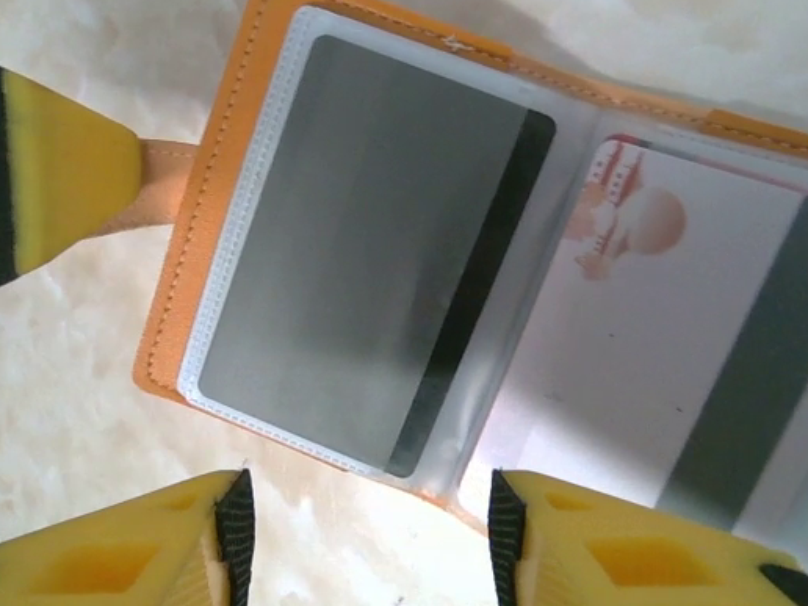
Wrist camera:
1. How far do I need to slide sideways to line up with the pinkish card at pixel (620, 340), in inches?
1.9 in to the right.
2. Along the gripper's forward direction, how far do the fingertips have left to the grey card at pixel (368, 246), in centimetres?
Around 5.3 cm.
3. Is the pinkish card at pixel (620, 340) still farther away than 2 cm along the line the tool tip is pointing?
Yep.
